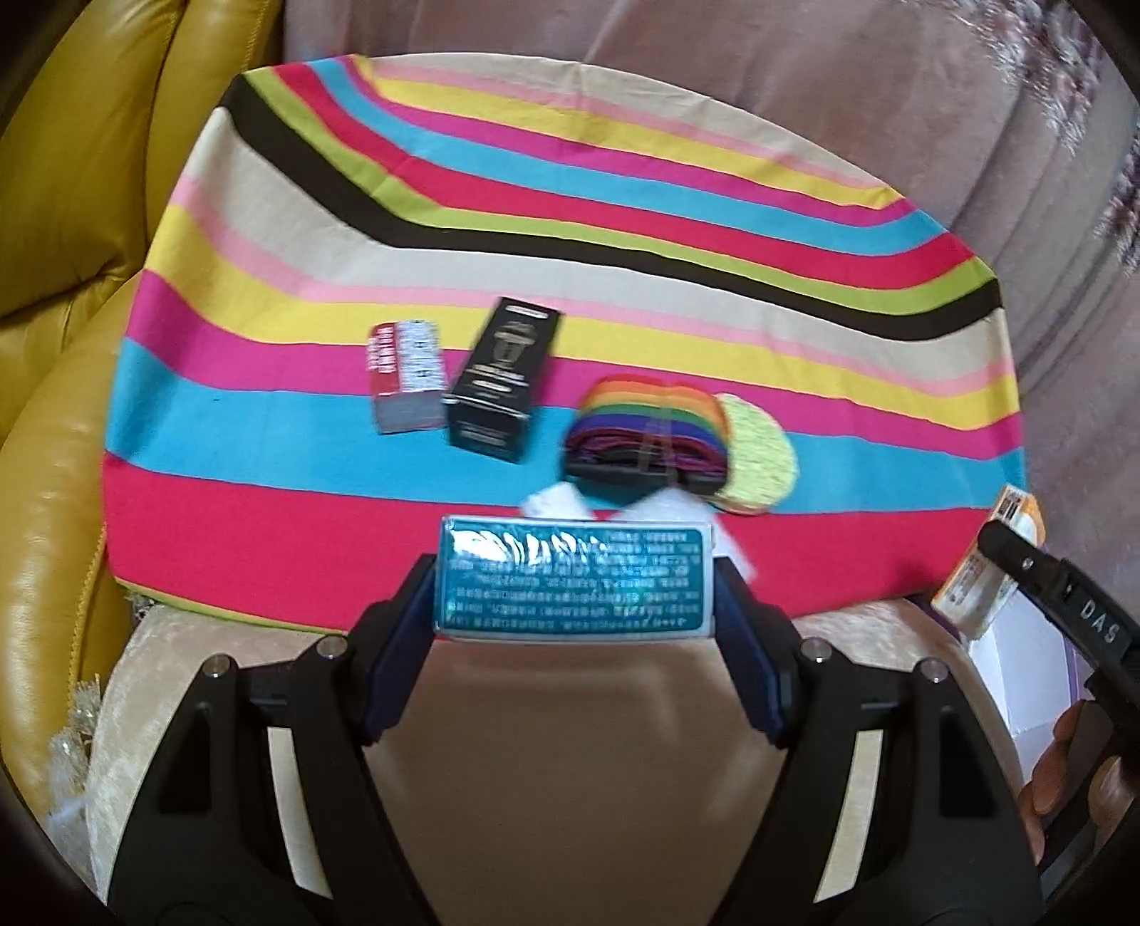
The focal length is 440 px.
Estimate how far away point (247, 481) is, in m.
0.177
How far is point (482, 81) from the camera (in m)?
0.394
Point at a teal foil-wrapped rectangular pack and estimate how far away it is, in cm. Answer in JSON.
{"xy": [524, 580], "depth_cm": 9.9}
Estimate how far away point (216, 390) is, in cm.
19.9
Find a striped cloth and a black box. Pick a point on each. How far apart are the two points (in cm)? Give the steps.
Striped cloth: pixel (702, 248), depth: about 43.0 cm
Black box: pixel (489, 399), depth: about 19.2 cm
Difference across the image: about 26.2 cm
Depth difference = 43.0 - 19.2 = 23.8 cm
Total distance = sqrt(difference across the image^2 + depth difference^2) = sqrt(26.2^2 + 23.8^2) = 35.4 cm
